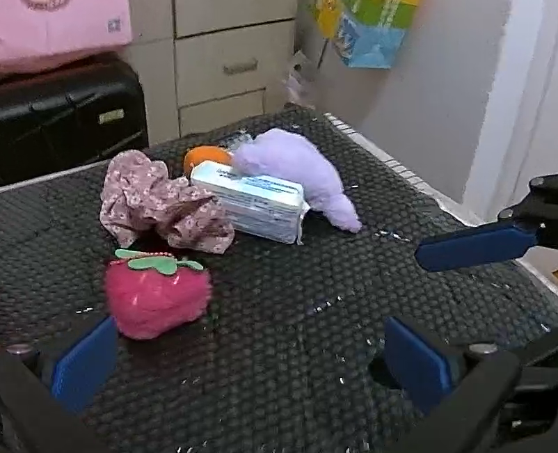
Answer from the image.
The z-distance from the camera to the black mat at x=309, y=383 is 28.7 cm.
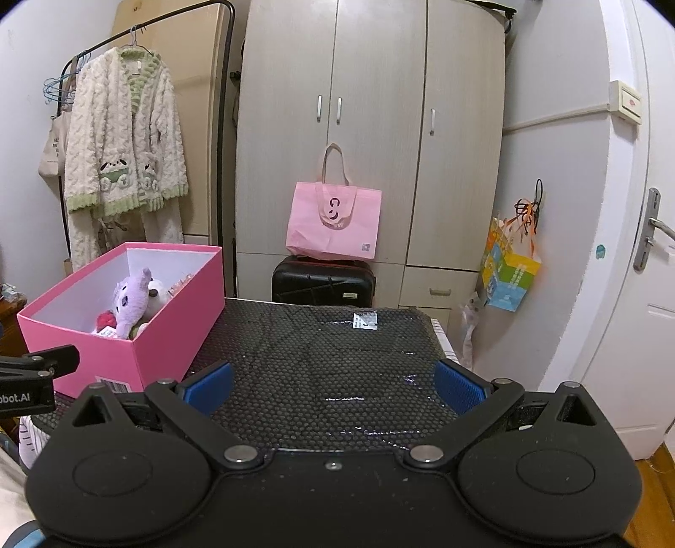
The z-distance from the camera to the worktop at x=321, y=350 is 44.8 cm.
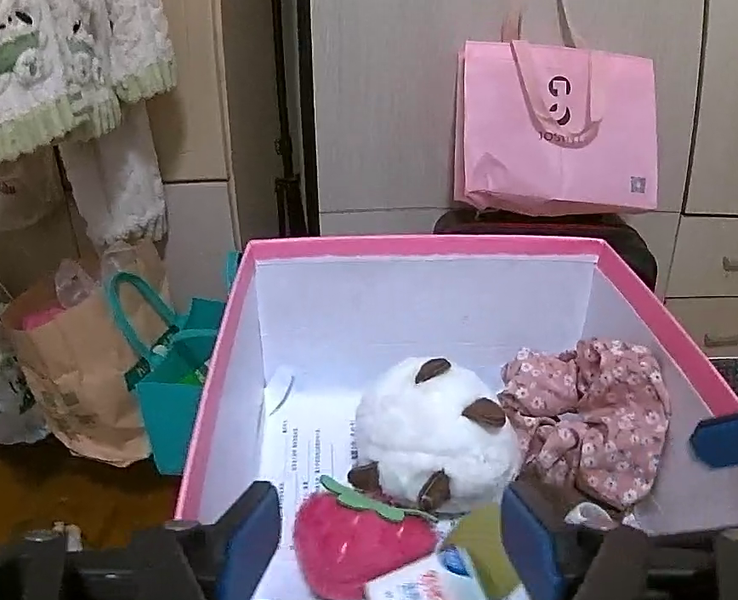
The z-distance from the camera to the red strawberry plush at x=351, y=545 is 24.7 cm.
